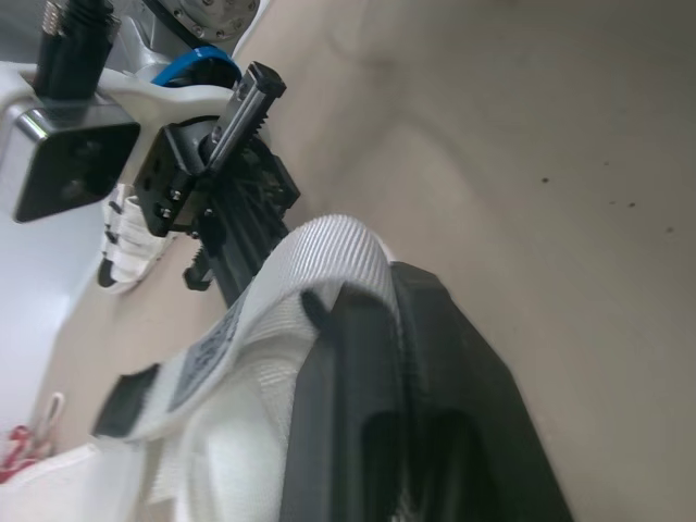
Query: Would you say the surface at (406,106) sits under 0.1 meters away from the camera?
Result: Nope.
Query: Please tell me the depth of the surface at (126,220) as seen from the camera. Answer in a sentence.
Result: The distance between the lens and the surface at (126,220) is 0.401 meters.
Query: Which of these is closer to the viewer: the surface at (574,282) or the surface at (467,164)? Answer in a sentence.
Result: Of the surface at (574,282) and the surface at (467,164), the camera is closer to the surface at (574,282).
